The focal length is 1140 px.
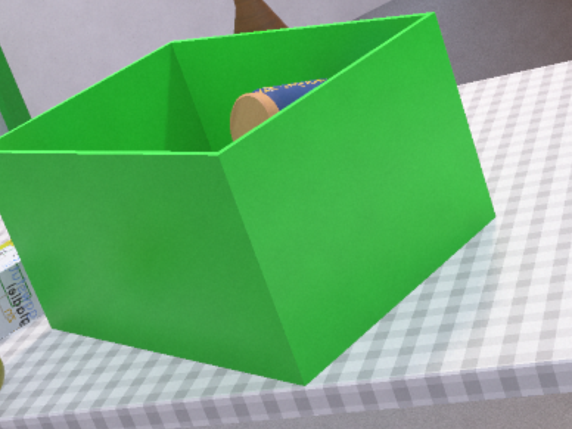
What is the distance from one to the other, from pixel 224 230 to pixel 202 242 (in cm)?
3.9

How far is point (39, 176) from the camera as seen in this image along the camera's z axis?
111.5 centimetres

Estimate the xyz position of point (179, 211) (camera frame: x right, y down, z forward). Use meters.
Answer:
(-0.092, -0.002, 0.978)

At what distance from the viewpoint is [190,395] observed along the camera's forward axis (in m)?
1.030

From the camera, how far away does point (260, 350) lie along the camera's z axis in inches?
39.39

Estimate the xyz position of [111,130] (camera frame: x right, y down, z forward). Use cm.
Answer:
(-20.1, -9.7, 130.4)

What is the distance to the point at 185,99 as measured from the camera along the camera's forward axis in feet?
4.519

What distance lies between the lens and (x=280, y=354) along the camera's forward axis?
98.2cm

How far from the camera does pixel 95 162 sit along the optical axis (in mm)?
1032

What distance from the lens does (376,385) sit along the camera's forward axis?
956 mm

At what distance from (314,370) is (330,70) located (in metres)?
0.357

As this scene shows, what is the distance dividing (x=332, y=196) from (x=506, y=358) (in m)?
0.200

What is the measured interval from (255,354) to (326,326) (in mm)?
68

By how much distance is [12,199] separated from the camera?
1178 mm

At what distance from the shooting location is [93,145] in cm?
128.8

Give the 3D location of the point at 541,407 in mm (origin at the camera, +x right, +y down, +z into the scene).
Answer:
(426, 322, 1956)
